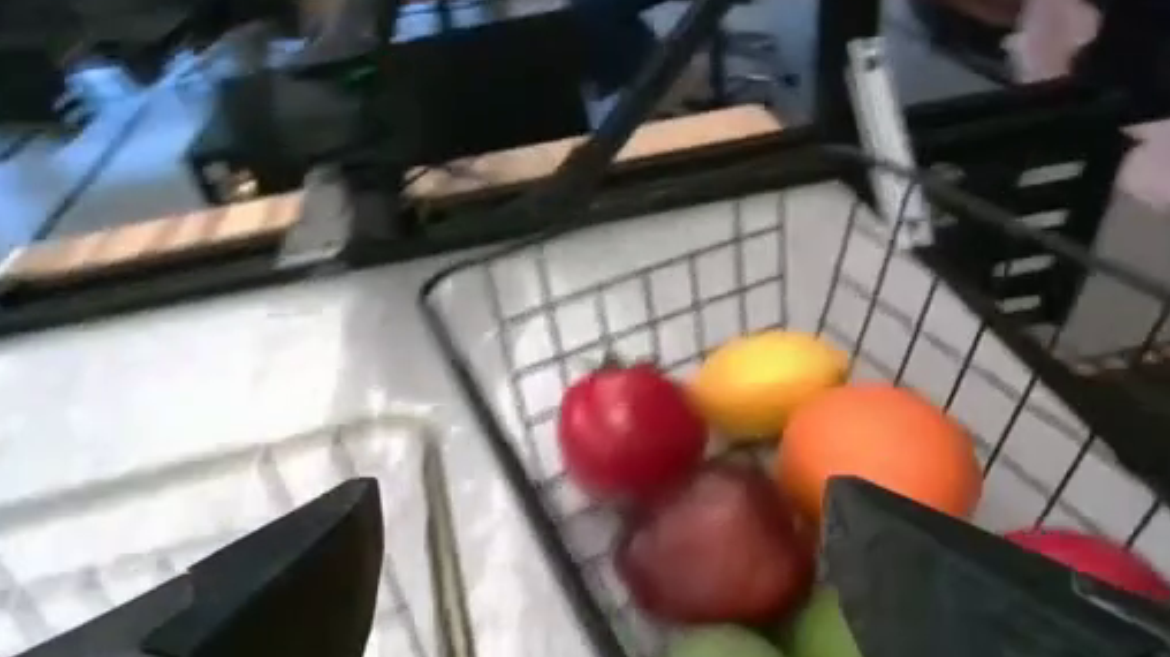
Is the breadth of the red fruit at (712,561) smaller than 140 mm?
Yes.

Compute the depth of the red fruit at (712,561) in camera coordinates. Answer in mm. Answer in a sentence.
From the viewpoint of this photo, the red fruit at (712,561) is 278 mm away.

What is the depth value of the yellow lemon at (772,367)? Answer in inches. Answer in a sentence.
Measured from the camera, the yellow lemon at (772,367) is 14.4 in away.

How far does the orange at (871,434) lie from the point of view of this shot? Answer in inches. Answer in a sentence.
From the lens, the orange at (871,434) is about 11.4 in away.

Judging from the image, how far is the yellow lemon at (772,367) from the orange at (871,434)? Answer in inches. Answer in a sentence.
The distance of the yellow lemon at (772,367) from the orange at (871,434) is about 3.2 in.

